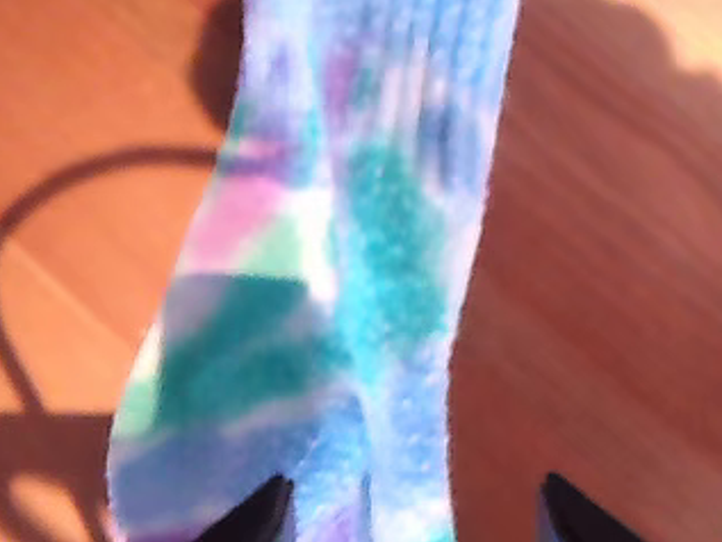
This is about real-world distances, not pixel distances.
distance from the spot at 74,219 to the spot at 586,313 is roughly 106 mm
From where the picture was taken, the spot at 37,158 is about 218 mm away.
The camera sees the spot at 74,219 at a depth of 216 mm.
